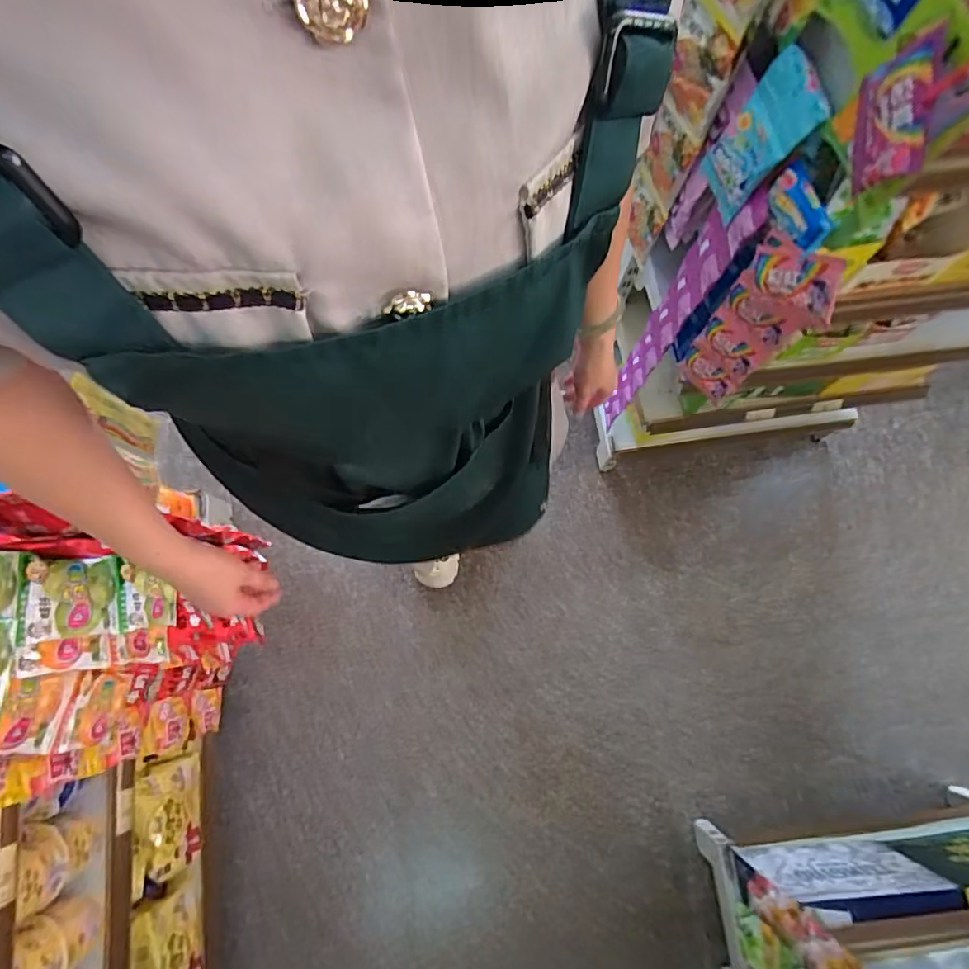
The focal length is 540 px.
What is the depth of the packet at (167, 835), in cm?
101.7
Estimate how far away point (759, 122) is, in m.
0.571
